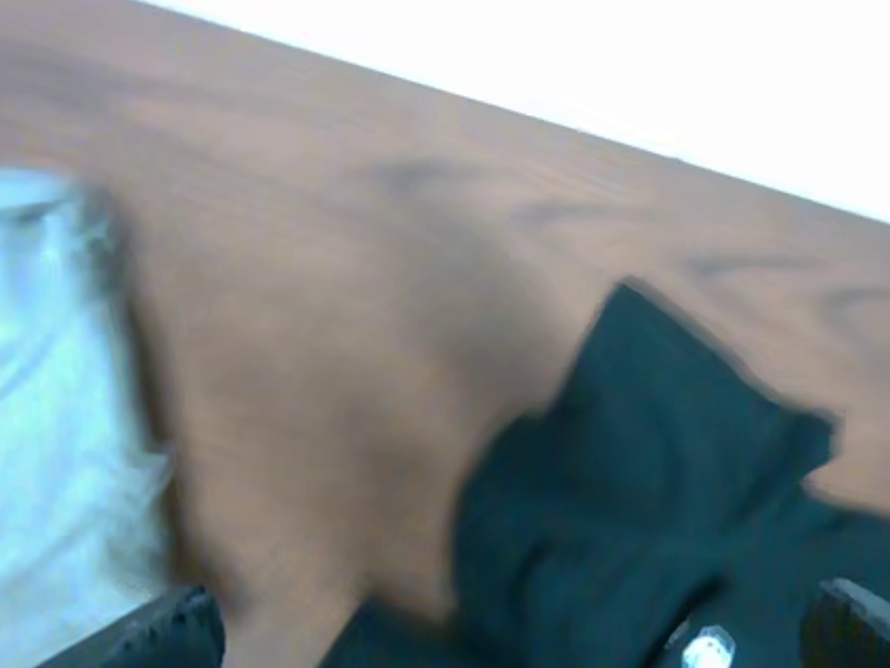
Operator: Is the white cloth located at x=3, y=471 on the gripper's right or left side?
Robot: left
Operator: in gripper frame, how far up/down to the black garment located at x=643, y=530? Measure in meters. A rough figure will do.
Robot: down: 0.15 m
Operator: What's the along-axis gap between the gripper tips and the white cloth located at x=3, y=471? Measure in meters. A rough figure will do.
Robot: about 0.13 m
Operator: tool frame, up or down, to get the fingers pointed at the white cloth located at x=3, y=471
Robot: down
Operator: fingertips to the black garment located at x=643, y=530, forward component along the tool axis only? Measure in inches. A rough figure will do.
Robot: about 8 in
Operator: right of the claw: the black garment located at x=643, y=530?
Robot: yep
